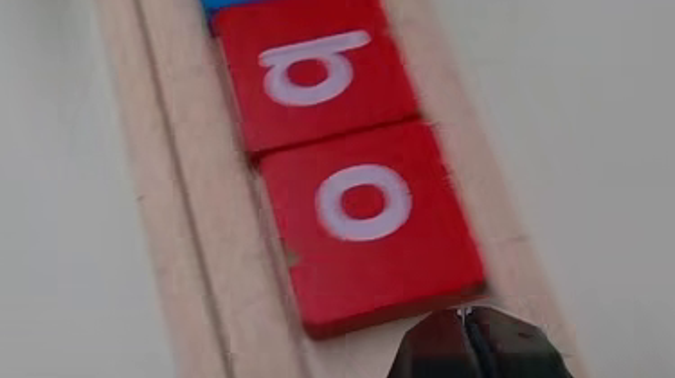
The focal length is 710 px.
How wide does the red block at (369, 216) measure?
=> ~1.1 in.
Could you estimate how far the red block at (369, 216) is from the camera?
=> ~4.5 in.
